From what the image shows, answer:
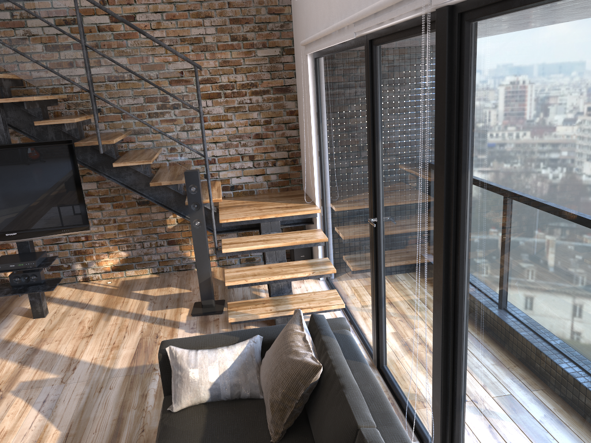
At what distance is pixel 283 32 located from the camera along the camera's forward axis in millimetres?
4889

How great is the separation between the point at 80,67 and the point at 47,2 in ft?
1.59

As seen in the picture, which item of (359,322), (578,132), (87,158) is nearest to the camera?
(578,132)

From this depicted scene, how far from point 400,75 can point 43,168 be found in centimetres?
291

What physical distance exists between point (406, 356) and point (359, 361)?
58 centimetres

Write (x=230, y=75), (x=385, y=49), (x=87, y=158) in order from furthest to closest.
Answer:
(x=230, y=75), (x=87, y=158), (x=385, y=49)

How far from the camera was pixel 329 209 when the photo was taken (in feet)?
14.5

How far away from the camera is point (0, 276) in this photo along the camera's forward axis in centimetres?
510

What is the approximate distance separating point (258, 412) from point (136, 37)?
3.74m

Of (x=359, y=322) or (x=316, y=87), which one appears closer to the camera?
(x=359, y=322)

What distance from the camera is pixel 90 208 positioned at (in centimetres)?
505

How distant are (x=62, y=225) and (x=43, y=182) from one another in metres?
0.37

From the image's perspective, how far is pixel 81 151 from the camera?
4.46 m

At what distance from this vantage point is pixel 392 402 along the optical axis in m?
2.97

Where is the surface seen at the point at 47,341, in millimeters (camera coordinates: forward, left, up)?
(4019, 1947, -879)

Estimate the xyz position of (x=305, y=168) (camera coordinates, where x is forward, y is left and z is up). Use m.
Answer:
(4.61, -0.09, 0.55)

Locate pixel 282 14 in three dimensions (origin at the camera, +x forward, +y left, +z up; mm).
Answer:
(4845, 123, 2039)

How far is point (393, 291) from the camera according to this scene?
292 centimetres

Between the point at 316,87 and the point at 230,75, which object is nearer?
the point at 316,87

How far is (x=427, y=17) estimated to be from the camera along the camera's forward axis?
78.9 inches

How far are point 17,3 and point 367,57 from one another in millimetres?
2594

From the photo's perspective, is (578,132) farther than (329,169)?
No

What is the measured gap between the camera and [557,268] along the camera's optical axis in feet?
4.66
